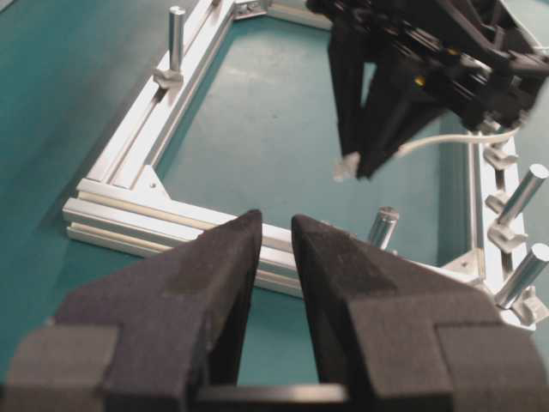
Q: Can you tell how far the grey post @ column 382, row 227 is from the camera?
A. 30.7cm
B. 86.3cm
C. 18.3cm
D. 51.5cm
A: A
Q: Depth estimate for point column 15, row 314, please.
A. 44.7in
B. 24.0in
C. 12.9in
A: C
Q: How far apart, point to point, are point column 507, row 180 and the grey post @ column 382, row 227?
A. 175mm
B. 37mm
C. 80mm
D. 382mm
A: A
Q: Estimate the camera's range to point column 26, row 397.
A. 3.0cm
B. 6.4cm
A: B
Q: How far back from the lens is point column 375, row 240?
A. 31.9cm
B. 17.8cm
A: A
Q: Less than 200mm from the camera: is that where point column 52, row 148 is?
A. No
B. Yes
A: A
